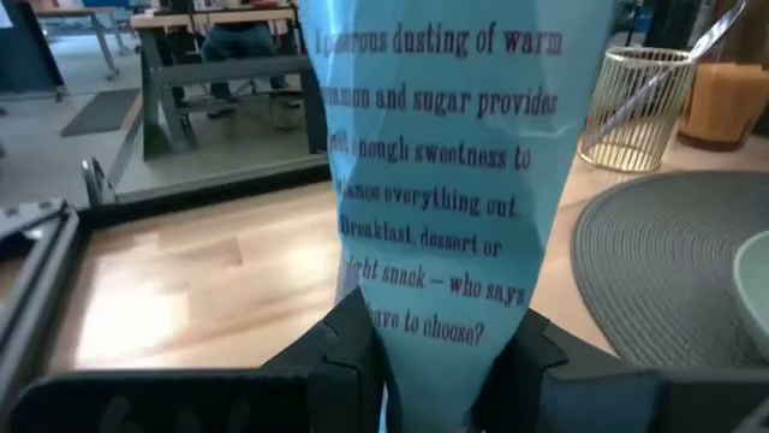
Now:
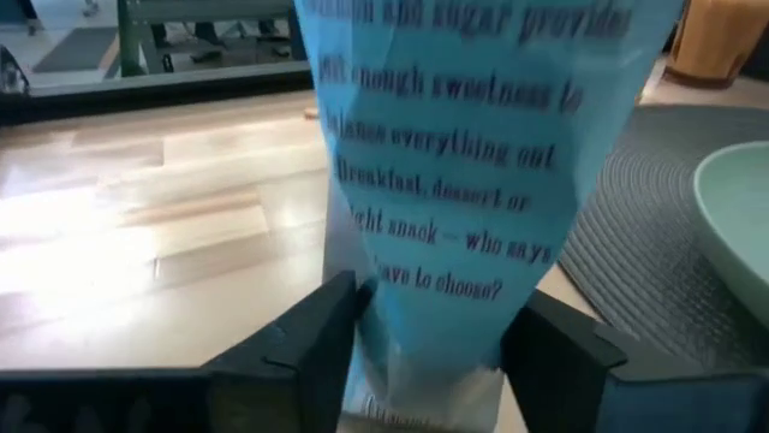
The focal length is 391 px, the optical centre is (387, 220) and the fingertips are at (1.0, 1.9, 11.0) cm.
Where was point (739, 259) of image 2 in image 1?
out of view
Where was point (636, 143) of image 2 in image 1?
[666, 216]
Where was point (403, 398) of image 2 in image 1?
out of view
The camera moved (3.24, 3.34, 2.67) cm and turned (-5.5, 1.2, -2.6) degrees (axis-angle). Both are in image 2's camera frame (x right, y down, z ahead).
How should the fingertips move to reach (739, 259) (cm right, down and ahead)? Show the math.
Match in image 1: out of view, so can't triangulate
Estimated depth ≈ 13.4 cm
Right of the camera = (x − centre x) × depth / focal length = (739 − 387) × 13.4 / 391 = 12.1 cm
Down from the camera = (y − centre y) × depth / focal length = (259 − 220) × 13.4 / 391 = 1.3 cm
From the fingertips = (right, down, depth) − fingertips = (12.1, 1.3, 13.4) − (1.0, 1.9, 11.0) = (11.1, -0.6, 2.4) cm
Would the fingertips close on that exact spot? no
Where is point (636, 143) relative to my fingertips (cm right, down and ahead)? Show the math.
Match in image 1: (666, 216)
Lens distortion: small
Without the rotation = (666, 216) rotated by (5.5, -1.2, 2.6) degrees = (656, 191)
Disparity in y = 191 − 143 = 48 px
Pixels from centre = 191 − 220 = -29 px
Depth = (focal length × move down − pixels from centre × move ahead) / disparity = (391 × 3.34 − (-29) × 2.67) / 48 = (1305.94 − (-77.43)) / 48 = 1383.37 / 48 = 28.8 cm
Right of the camera ≈ 18.6 cm
Down from the camera ≈ -5.8 cm
From the fingertips = (right, down, depth) − fingertips = (18.6, -5.8, 28.8) − (1.0, 1.9, 11.0) = (17.6, -7.7, 17.8) cm
Would the fingertips close on that exact spot? no
